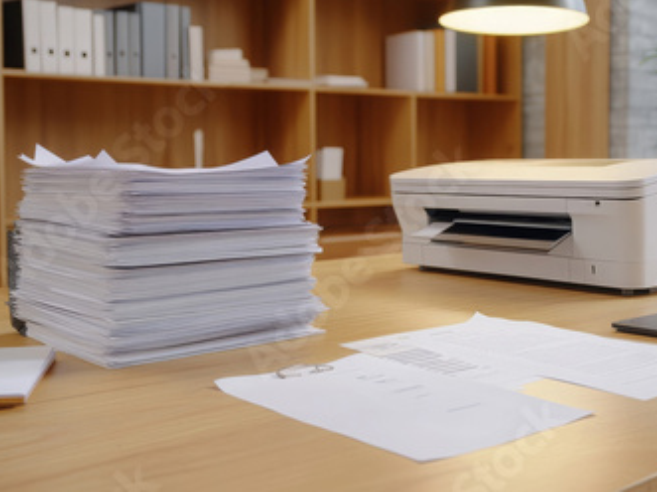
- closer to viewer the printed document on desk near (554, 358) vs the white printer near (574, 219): printed document on desk
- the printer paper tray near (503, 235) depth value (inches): 67.3
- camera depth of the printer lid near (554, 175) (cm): 167.7
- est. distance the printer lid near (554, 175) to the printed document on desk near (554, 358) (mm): 488
